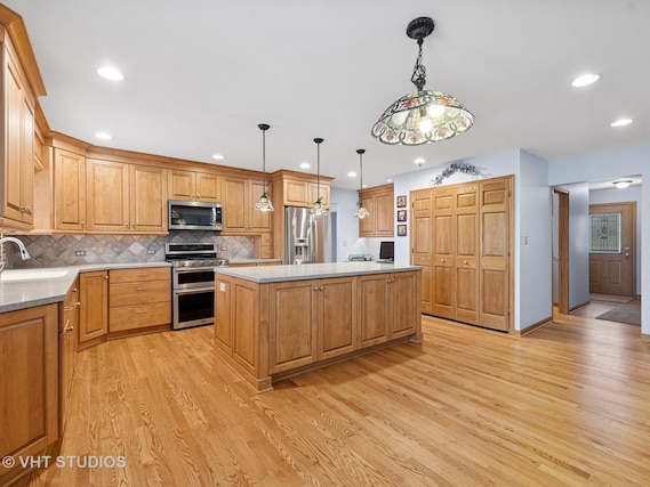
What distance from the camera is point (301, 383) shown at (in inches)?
106

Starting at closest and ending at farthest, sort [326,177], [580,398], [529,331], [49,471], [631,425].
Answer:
[49,471], [631,425], [580,398], [529,331], [326,177]

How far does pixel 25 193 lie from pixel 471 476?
331 cm

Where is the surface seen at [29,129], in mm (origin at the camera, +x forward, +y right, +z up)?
(2297, -2109, 815)

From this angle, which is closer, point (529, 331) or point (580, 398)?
point (580, 398)

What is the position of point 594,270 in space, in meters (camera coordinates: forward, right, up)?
(7.01, 6.01, -0.61)

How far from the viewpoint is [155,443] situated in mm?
1910

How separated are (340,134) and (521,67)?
5.92ft

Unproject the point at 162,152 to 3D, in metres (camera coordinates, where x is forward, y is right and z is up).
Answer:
(4.26, -2.15, 1.21)

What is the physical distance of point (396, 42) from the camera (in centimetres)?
189

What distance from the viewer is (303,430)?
2.03 meters

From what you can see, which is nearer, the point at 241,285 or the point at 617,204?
the point at 241,285

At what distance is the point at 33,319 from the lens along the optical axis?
169cm

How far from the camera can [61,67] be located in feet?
7.22

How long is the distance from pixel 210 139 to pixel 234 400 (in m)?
2.82

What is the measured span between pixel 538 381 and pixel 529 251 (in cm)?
207

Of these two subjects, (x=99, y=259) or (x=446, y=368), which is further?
(x=99, y=259)

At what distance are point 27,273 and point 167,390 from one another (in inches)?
75.3

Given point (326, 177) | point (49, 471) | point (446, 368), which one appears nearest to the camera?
point (49, 471)

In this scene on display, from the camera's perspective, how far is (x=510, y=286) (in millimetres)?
4125

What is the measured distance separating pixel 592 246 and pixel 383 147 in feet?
20.5

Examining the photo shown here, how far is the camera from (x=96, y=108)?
2865mm

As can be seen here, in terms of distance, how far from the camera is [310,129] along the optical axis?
338cm
